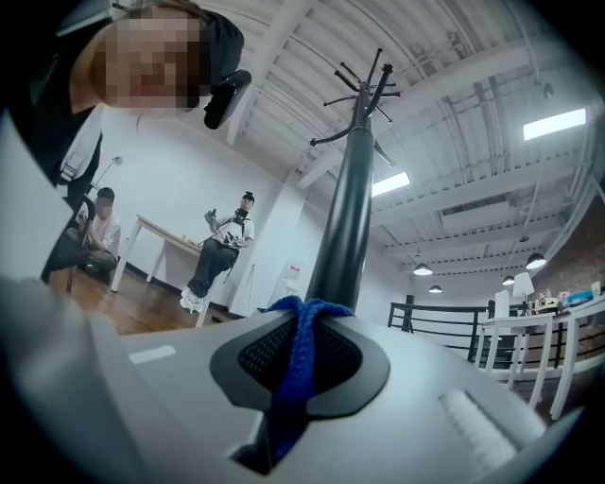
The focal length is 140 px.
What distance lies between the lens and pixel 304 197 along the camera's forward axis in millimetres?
2905

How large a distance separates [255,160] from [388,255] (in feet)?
16.001

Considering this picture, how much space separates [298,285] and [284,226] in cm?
114.7

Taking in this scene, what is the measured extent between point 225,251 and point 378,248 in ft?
15.141

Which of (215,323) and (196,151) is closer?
(215,323)

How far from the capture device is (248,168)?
7.971ft

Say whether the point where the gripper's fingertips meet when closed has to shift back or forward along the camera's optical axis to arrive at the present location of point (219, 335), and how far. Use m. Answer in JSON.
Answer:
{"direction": "back", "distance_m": 0.038}

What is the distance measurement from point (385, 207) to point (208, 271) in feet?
11.370

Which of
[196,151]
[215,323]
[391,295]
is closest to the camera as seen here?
[215,323]

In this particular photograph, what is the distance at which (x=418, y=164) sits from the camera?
1.804 m

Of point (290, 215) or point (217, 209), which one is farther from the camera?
point (290, 215)

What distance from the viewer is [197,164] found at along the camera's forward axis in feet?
6.377

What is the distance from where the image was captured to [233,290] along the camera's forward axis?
2062 mm

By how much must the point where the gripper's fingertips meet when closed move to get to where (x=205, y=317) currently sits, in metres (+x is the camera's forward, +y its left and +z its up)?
(1.304, 1.211, -0.897)

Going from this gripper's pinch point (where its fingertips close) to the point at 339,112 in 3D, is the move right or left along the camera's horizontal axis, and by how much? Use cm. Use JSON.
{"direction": "right", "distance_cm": 49.6}

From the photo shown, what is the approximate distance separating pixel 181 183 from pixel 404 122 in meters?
3.456

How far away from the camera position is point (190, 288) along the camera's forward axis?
2.937ft

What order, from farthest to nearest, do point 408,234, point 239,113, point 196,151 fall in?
point 408,234
point 196,151
point 239,113

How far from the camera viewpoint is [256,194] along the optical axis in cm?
249.1

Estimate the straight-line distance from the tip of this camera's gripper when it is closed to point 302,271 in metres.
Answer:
2.689

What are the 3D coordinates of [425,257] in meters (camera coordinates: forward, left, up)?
(4.358, -4.510, -0.666)

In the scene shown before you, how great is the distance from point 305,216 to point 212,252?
2235 millimetres

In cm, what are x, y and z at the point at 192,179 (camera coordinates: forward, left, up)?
(190.4, 187.6, 101.2)

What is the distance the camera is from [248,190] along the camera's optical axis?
2414 mm

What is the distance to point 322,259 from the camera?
6.00 inches

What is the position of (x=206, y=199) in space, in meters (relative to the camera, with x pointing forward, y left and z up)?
(2.025, 1.617, 0.656)

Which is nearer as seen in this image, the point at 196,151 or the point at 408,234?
the point at 196,151
